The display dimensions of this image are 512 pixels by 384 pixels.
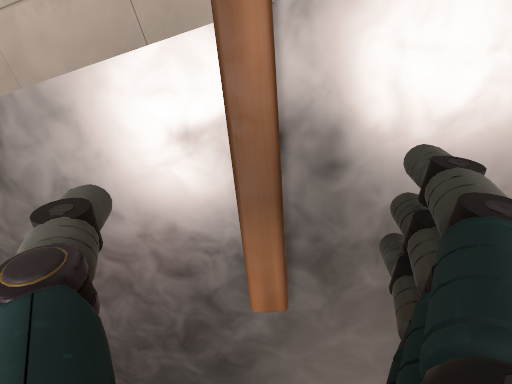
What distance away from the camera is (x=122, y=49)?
41.94 inches

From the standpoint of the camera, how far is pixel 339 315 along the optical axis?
1.203 feet

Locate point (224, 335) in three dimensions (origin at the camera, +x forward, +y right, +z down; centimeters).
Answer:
(40.0, -4.7, 21.2)

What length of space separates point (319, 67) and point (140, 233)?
27.7cm

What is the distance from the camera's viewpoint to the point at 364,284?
34.3 centimetres

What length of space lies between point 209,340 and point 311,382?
0.580 feet

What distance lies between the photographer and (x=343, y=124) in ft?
0.876

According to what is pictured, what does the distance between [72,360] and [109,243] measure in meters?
0.296

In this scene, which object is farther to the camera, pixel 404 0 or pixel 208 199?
pixel 208 199

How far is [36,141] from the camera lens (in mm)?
299

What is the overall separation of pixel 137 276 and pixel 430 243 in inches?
13.71

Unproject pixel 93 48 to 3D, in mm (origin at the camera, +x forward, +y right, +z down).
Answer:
(1072, -644, -569)

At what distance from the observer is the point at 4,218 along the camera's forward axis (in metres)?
0.345

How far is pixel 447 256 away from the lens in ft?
0.287

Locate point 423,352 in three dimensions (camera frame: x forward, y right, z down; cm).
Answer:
(6.5, 4.0, 3.9)

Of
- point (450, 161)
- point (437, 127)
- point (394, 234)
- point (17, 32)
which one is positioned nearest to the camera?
point (450, 161)

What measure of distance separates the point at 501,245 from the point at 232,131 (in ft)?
0.698

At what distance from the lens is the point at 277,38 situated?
9.52 inches

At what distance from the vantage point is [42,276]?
109mm

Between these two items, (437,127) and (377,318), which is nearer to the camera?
(437,127)

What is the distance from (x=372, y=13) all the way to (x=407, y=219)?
0.177 metres

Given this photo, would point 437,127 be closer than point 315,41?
No

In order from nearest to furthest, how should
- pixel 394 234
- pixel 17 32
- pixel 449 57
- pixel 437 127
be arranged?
pixel 394 234 → pixel 449 57 → pixel 437 127 → pixel 17 32
